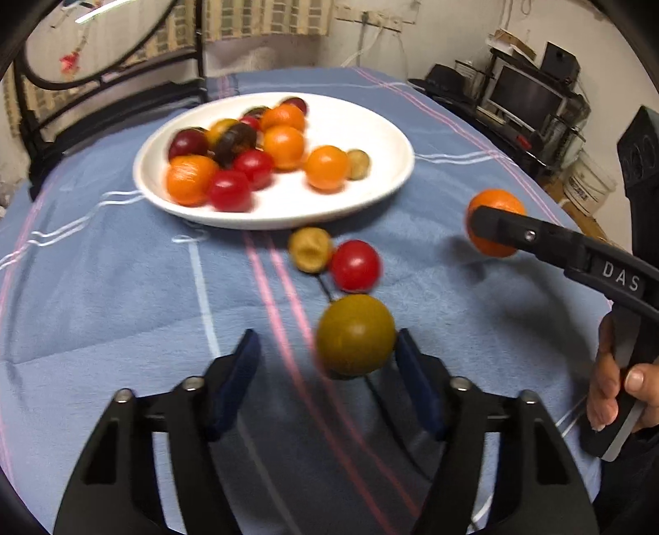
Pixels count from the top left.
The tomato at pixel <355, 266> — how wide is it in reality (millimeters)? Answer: Around 28 millimeters across.
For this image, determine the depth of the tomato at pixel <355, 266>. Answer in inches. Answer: Roughly 5.3 inches from the viewpoint.
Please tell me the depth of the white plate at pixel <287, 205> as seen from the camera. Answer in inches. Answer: It's about 7.1 inches away.
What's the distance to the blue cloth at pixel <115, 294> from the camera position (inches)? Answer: 5.0 inches.
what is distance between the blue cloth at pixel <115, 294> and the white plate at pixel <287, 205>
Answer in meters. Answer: My estimate is 0.141 meters.
